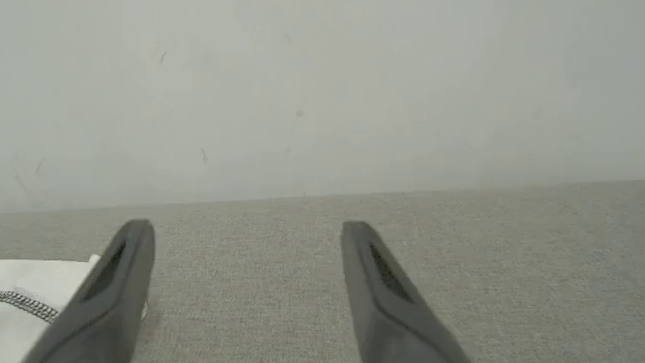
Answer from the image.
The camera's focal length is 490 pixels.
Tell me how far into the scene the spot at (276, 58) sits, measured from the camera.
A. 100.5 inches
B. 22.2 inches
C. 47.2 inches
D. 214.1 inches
B
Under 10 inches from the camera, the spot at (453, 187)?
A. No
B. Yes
A
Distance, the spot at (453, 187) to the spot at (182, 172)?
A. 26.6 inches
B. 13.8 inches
B
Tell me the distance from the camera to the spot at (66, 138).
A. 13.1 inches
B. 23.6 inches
B
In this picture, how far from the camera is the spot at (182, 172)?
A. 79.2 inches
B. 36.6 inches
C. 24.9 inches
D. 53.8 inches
C
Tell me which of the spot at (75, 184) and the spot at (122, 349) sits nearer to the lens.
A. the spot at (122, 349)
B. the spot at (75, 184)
A
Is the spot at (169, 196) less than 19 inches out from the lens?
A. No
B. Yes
A
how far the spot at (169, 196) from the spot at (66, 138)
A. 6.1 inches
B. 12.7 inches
A
